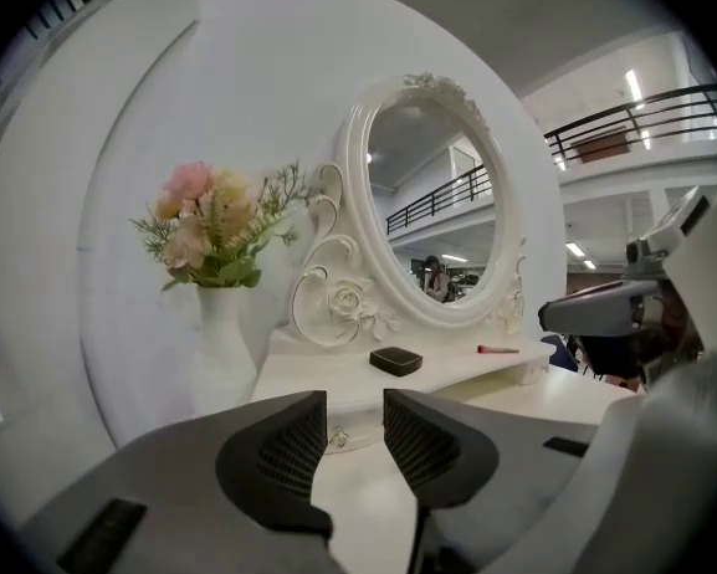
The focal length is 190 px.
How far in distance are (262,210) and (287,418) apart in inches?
7.24

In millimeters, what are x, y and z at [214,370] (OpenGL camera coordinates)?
(-177, -102, -183)

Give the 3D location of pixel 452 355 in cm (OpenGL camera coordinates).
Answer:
(19.1, -13.8, -34.2)

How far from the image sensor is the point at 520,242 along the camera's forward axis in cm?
47.3

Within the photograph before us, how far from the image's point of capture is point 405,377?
0.248 m

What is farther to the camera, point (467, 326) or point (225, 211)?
point (467, 326)

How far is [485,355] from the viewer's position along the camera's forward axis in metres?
0.343

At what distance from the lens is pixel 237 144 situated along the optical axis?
0.275 m

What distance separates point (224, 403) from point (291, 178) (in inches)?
10.81

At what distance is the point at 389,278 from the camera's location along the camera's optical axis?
0.326m

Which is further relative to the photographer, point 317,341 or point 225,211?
point 317,341

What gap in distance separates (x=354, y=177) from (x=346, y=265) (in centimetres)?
15.6

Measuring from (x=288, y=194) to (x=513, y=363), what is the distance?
0.493m

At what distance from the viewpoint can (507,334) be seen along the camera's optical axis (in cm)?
46.9

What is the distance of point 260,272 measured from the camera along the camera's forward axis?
255 millimetres

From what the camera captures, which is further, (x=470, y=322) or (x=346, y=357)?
(x=470, y=322)

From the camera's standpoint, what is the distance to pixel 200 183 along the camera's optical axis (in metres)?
0.117

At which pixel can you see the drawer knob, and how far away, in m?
[339, 436], 0.187 m
